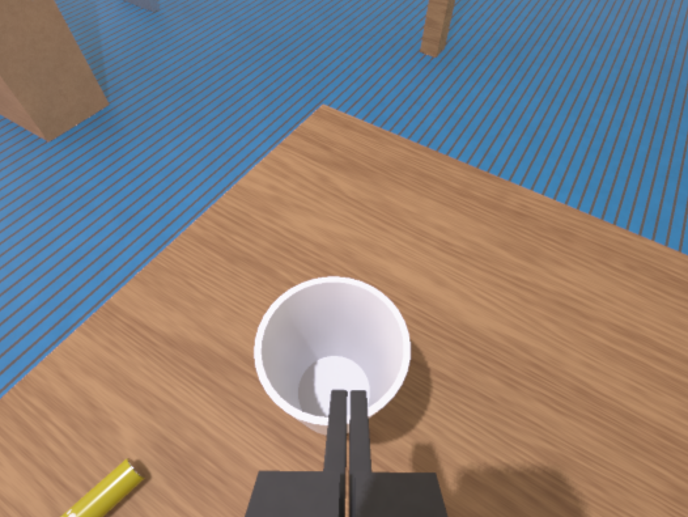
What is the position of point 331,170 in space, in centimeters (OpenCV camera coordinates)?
(-1.1, -7.8, 35.8)

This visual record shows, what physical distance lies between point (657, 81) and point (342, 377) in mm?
2339

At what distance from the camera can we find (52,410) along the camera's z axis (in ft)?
0.799

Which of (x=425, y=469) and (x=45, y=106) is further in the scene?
(x=45, y=106)

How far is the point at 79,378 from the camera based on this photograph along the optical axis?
0.254 metres

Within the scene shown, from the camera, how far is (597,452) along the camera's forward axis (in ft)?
0.764

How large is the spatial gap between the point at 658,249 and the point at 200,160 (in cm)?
145.9

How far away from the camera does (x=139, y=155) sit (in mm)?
1511

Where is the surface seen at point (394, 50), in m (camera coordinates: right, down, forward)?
(0.245, -1.007, 1.948)

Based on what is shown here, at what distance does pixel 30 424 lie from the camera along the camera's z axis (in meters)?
0.239

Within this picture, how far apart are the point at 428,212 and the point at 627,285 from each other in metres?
0.156

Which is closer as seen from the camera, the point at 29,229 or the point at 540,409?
the point at 540,409

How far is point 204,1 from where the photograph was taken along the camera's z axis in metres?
2.178

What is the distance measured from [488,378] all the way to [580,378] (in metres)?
0.059

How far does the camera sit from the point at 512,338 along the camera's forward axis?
27.2cm

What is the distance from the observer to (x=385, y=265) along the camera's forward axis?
30.3cm

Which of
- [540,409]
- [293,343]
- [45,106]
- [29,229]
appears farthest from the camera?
[45,106]
